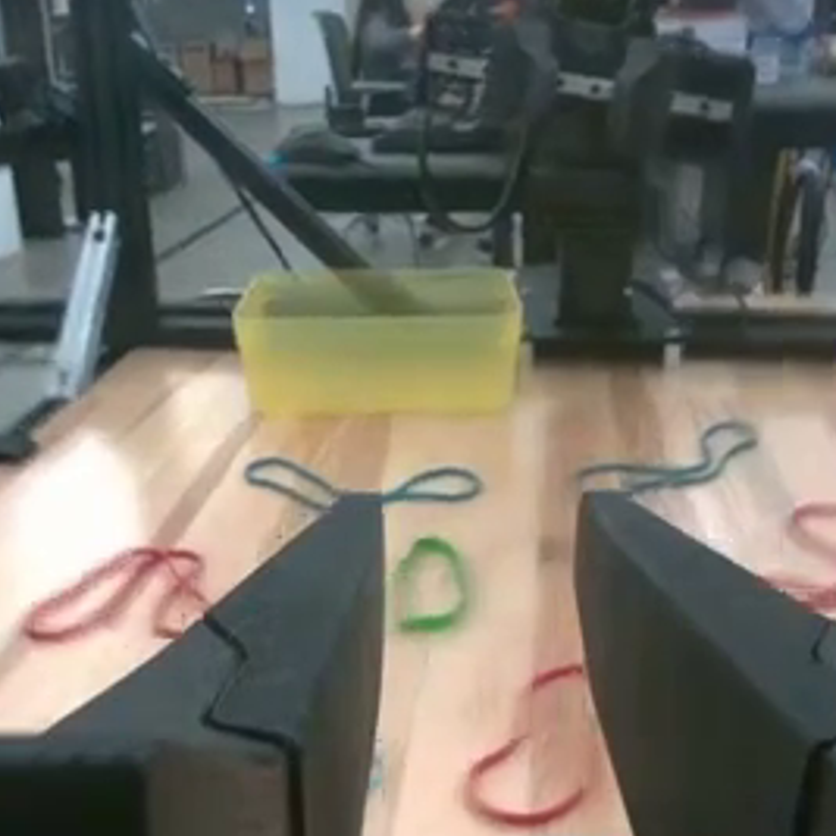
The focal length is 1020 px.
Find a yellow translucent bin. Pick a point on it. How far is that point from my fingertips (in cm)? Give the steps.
Where the fingertips would meet: pixel (487, 531), depth ≈ 10.9 cm
Yellow translucent bin: pixel (342, 355), depth ≈ 65.0 cm
Ahead = object depth - fingertip depth = 65.0 - 10.9 = 54.1 cm
Right of the fingertips ≈ -3.9 cm
Down from the fingertips ≈ -2.0 cm
Distance = √(ahead² + right² + down²) = √(54.1² + (-3.9)² + (-2.0)²) = 54.3 cm
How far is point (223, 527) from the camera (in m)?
0.52
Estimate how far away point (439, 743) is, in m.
0.36
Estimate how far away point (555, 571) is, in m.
0.47
